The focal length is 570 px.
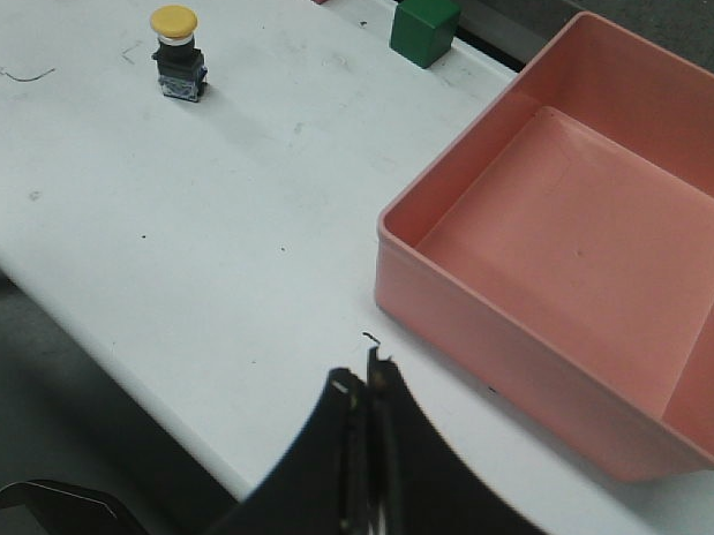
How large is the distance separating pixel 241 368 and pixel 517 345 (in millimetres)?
188

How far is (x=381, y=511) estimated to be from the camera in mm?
84

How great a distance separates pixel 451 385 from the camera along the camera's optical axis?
41.2 cm

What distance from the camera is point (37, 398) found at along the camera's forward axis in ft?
3.411

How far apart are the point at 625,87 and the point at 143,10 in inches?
18.77

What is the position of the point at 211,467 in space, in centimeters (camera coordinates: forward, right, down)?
(37.0, -9.3, 12.8)

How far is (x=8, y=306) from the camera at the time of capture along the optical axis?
112.2 centimetres

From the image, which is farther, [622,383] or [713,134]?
[713,134]

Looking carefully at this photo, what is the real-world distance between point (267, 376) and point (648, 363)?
28.9 centimetres

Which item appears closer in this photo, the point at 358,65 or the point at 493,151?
the point at 493,151

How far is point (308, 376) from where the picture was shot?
0.403 metres

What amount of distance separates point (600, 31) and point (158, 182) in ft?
1.312

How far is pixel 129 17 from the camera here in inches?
22.59

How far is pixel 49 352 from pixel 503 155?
0.945 meters

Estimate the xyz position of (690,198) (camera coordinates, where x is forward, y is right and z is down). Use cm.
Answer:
(53.2, 30.9, -6.4)

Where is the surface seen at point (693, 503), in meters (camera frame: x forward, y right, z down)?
(0.389, 0.226, 0.158)

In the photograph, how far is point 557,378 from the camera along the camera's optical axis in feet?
1.118

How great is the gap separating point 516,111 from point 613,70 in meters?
0.104

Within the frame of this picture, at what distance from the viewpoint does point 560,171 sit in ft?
1.737

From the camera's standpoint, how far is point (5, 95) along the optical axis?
50.1cm

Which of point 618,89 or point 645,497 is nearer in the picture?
point 645,497

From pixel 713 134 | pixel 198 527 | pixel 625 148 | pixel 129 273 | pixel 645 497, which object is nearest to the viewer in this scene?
pixel 645 497

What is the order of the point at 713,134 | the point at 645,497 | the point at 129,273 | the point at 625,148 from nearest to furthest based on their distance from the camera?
1. the point at 645,497
2. the point at 129,273
3. the point at 713,134
4. the point at 625,148
